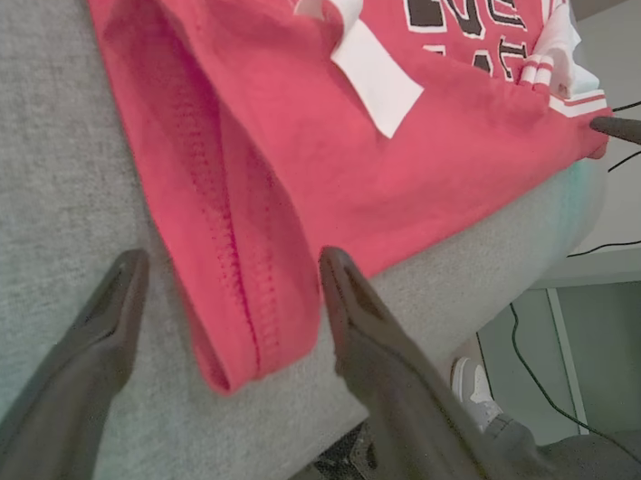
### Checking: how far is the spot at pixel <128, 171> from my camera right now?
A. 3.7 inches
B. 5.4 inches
A

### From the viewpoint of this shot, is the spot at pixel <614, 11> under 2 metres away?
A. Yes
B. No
A

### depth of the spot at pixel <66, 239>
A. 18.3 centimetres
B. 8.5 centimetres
B

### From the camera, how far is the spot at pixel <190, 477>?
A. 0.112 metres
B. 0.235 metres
A

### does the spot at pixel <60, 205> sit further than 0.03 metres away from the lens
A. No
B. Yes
B

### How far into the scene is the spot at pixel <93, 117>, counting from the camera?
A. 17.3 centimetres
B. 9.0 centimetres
B

